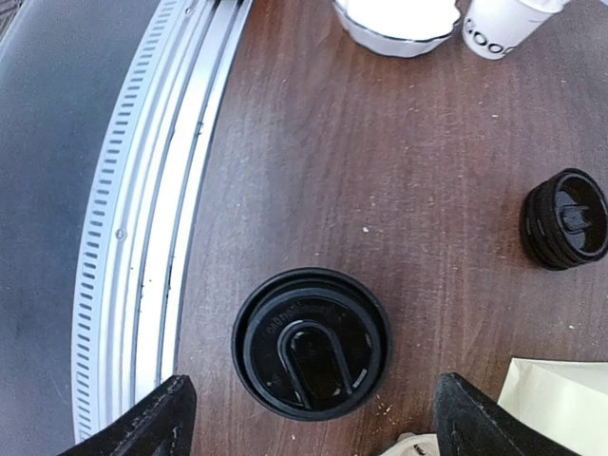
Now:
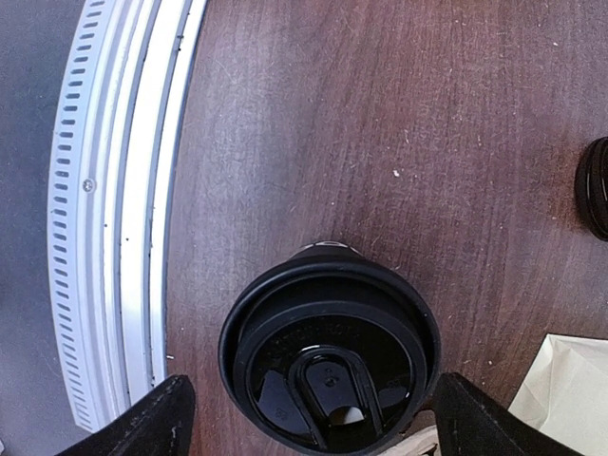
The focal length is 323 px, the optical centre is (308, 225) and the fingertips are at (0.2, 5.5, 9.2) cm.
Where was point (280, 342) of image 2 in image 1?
[276, 319]
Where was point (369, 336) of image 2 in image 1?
[339, 316]
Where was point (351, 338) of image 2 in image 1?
[327, 316]
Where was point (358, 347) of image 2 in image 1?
[332, 323]
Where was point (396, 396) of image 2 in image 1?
[362, 372]
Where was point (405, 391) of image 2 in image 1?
[367, 369]
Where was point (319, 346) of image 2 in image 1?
[303, 320]
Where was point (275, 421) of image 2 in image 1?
[270, 385]
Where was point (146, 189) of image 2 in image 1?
[170, 239]
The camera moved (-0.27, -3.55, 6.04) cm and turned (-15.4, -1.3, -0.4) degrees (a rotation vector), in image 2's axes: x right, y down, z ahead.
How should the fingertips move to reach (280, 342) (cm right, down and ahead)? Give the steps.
Same point in image 1: (276, 319)
Lens distortion: small
Without the rotation = (276, 319) rotated by (15.4, 1.3, 0.4) degrees = (284, 229)
Parallax in y = 229 − 342 = -113 px
Pixels from centre = 229 − 225 = 4 px
Depth = (focal length × move down − pixels from centre × move ahead) / parallax = (323 × (-3.55) − 4 × 6.04) / (-113) = (-1146.65 − 24.16) / (-113) = -1170.81 / (-113) = 10.4 cm
Right of the camera ≈ -0.9 cm
Down from the camera ≈ 4.0 cm
From the fingertips = (right, down, depth) − fingertips = (-0.9, 4.0, 10.4) − (0.2, 5.5, 9.2) = (-1.1, -1.5, 1.2) cm
Between the fingers? no
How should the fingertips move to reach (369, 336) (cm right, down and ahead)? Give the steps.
Same point in image 1: (339, 316)
Lens distortion: small
Without the rotation = (339, 316) rotated by (15.4, 1.3, 0.4) degrees = (345, 227)
Parallax in y = 227 − 336 = -109 px
Pixels from centre = 227 − 225 = 2 px
Depth = (focal length × move down − pixels from centre × move ahead) / parallax = (323 × (-3.55) − 2 × 6.04) / (-109) = (-1146.65 − 12.08) / (-109) = -1158.73 / (-109) = 10.6 cm
Right of the camera ≈ 2.1 cm
Down from the camera ≈ 3.9 cm
From the fingertips = (right, down, depth) − fingertips = (2.1, 3.9, 10.6) − (0.2, 5.5, 9.2) = (1.9, -1.6, 1.4) cm
Between the fingers? no
